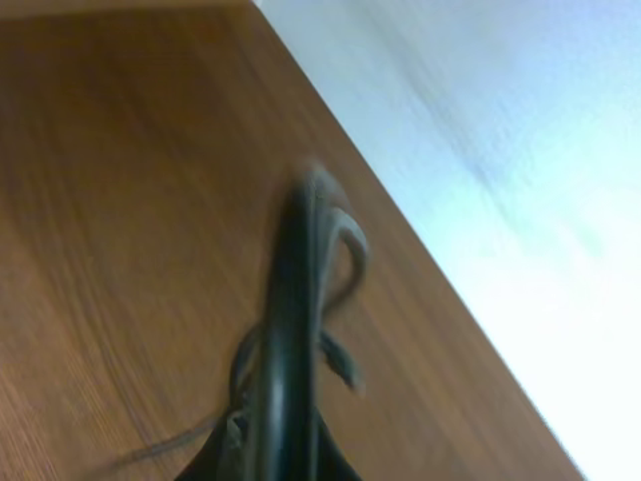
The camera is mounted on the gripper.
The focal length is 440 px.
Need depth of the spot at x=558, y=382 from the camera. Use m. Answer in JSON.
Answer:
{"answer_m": 0.544}
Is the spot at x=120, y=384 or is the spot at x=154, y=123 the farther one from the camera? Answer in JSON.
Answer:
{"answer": "spot at x=154, y=123"}
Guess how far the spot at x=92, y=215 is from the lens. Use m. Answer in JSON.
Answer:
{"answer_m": 0.387}
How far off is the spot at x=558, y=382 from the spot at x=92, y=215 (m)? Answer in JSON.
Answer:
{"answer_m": 0.557}
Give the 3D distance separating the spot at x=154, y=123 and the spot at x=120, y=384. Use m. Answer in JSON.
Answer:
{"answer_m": 0.279}
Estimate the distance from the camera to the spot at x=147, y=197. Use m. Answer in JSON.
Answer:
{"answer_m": 0.425}
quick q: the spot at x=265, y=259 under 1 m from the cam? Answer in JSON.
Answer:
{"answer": true}
